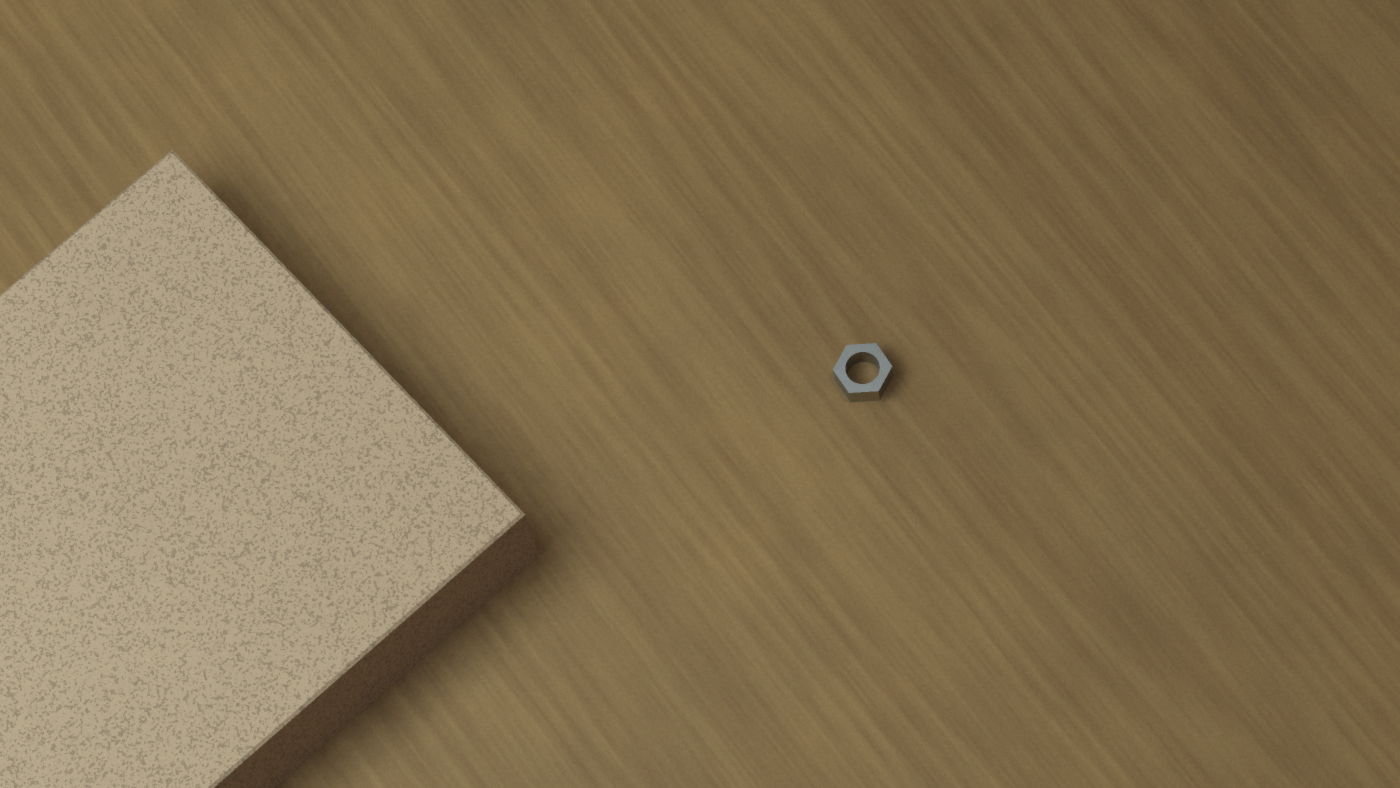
[request] i need the depth for the nut at (856, 357)
1: 2.45 m
2: 1.23 m
[reply] 2: 1.23 m
[request] what is distance of point (312, 205) to the camera
1: 0.82 m
2: 1.26 m
3: 0.35 m
4: 0.54 m
[reply] 2: 1.26 m
[request] Let me know whether point (389, 608) is farther from the camera than 3 m.
1: No
2: Yes
[reply] 1: No
[request] How far away from the viewer does point (805, 75) sit?
1: 2.08 m
2: 1.26 m
3: 3.43 m
4: 0.77 m
[reply] 2: 1.26 m
[request] Give me the range from the camera to point (1370, 513).
1: 3.79 m
2: 6.70 m
3: 2.14 m
4: 1.21 m
[reply] 4: 1.21 m
